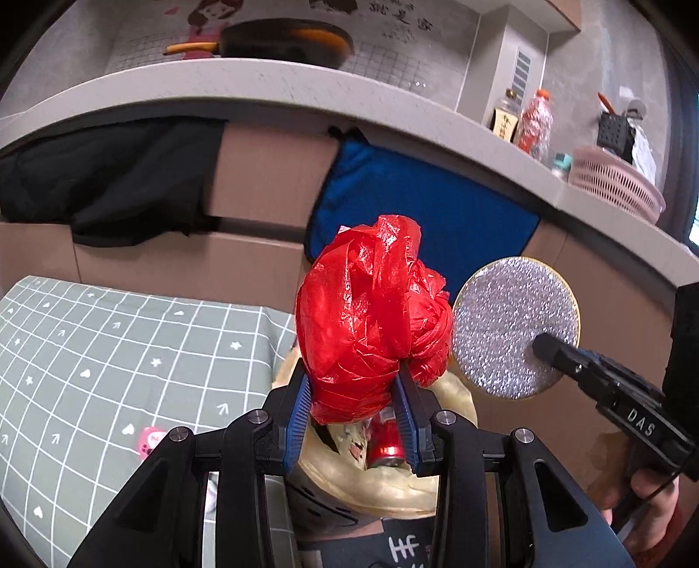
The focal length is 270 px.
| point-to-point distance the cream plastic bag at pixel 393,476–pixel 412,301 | 191 mm. |
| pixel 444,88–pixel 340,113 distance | 750 mm. |
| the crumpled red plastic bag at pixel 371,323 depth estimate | 97 mm. |
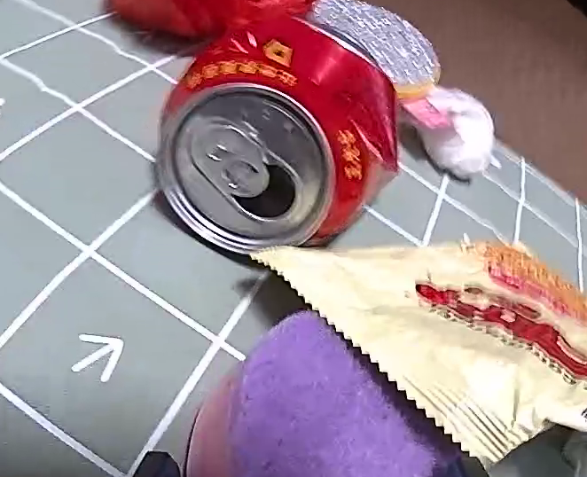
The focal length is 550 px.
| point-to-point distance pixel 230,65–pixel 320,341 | 84 mm. |
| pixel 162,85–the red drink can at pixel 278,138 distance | 96 mm. |
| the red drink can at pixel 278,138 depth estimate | 148 mm. |
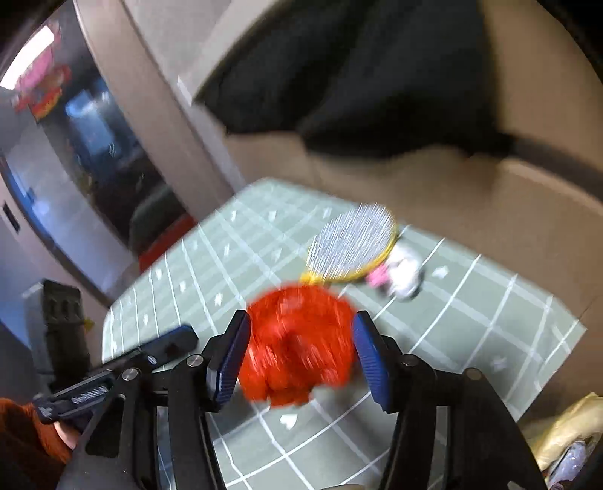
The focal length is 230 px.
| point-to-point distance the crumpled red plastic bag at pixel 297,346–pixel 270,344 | 20 mm. |
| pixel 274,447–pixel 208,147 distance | 817 mm. |
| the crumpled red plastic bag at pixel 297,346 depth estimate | 161 mm. |
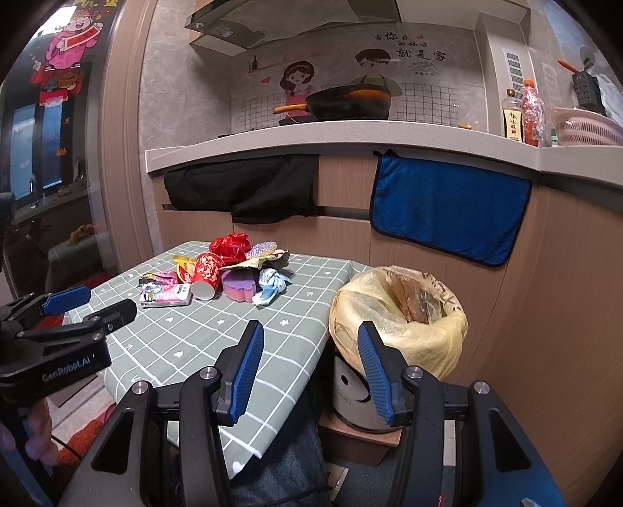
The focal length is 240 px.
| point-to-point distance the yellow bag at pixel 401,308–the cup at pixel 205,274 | 387 mm. |
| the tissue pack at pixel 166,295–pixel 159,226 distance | 718 mm. |
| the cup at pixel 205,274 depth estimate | 435 mm. |
